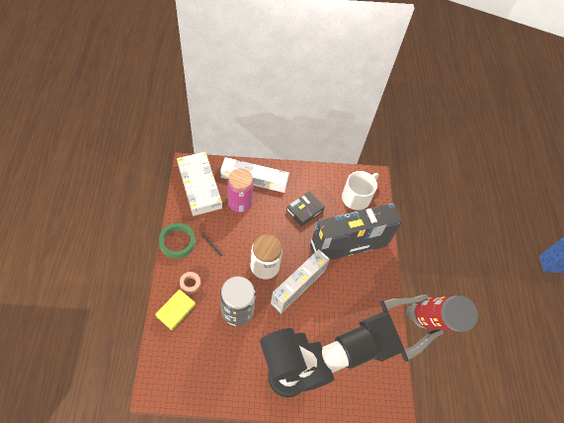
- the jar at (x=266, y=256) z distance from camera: 46.5 inches.
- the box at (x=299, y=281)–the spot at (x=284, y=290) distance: 1.7 inches.
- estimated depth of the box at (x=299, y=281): 47.0 inches.
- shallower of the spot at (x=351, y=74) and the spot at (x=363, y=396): The spot at (x=363, y=396).
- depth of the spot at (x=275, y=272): 49.4 inches.
